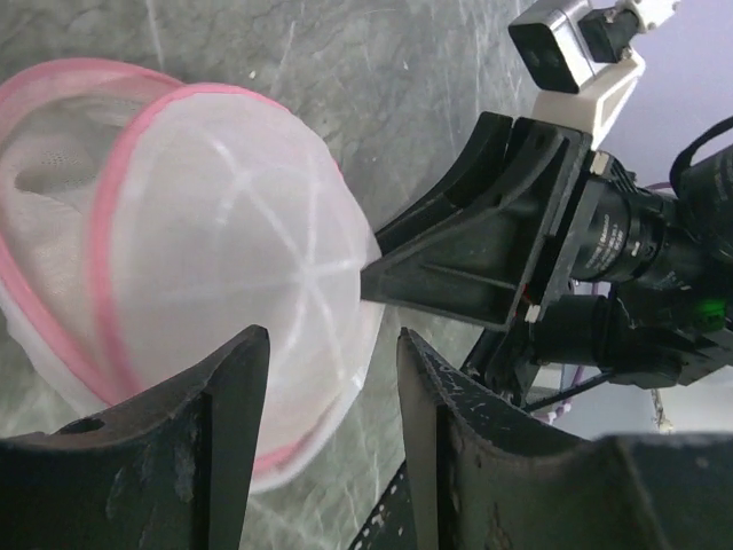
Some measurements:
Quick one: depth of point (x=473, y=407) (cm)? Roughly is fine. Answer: Point (x=473, y=407) sits about 9 centimeters away.
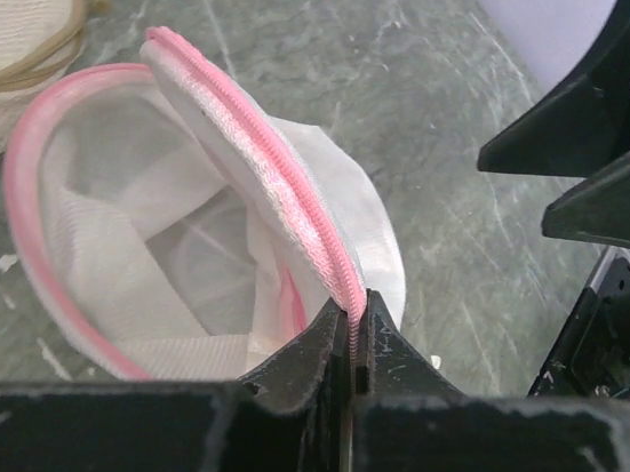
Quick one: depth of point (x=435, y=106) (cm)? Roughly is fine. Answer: Point (x=435, y=106) sits about 45 centimeters away.
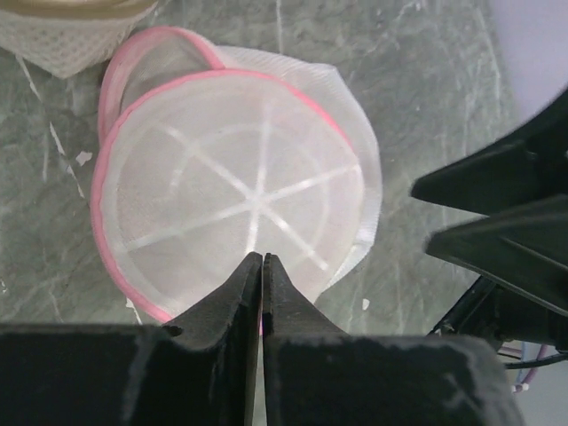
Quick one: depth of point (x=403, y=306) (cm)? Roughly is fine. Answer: Point (x=403, y=306) sits about 36 centimeters away.
